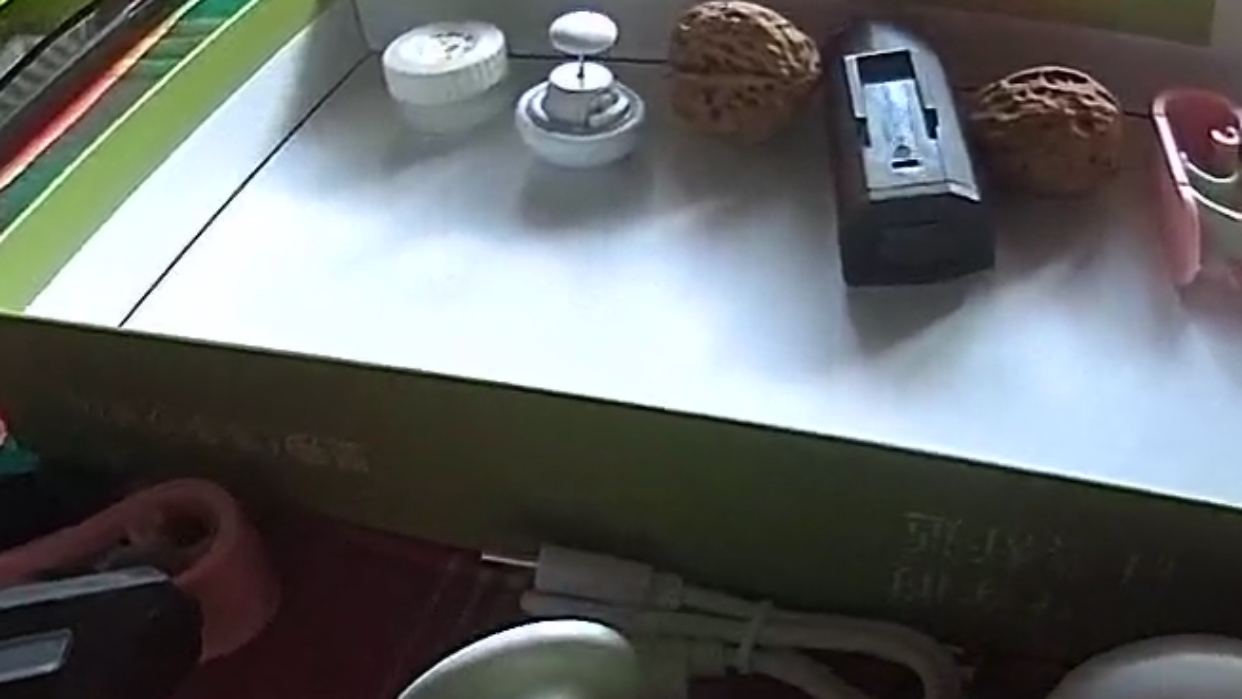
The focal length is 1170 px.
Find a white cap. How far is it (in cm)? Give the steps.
Pixel: (441, 73)
Opposite edges: (386, 86), (508, 69)
Size in pixels = √((508 − 386)² + (86 − 69)²) = 123 px
Actual size ≈ 2.6 cm
Distance from the camera = focal length × actual size ÷ size in pixels = 1170 × 2.6 ÷ 123 = 24.7 cm
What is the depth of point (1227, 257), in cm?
18.0
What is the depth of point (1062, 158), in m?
0.19
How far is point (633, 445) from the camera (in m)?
0.14
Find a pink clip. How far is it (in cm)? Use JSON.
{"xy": [1222, 202], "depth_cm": 18.6}
